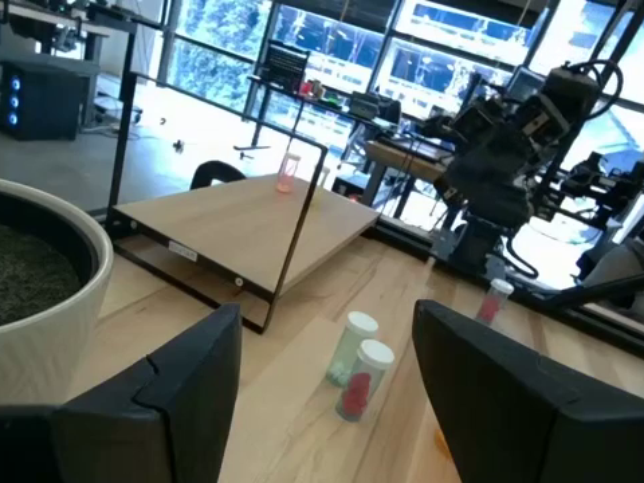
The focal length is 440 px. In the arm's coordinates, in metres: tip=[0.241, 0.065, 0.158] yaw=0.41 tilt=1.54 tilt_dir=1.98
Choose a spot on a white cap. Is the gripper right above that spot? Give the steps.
White cap: pixel (373, 353)
Going straight down, the gripper lands: below the image
Offset right in the image: about 0.092 m
Offset up in the image: about 0.176 m
Image right, in the arm's axes = (cos(yaw), sin(yaw)) = (cos(0.41), sin(0.41)) = (0.917, 0.399)
Image up, in the arm's axes = (-sin(yaw), cos(yaw)) = (-0.399, 0.917)
Move = offset right * image right + offset up * image up = 0.092 * (0.917, 0.399) + 0.176 * (-0.399, 0.917) = (0.014, 0.198) m
New position = tip + move = (0.241, 0.065) + (0.014, 0.198) = (0.255, 0.263) m
Distance to move = sqrt(0.014^2 + 0.198^2) = 0.198 m
Lined up (within 0.02 m)? 0.198 >= 0.02, so no
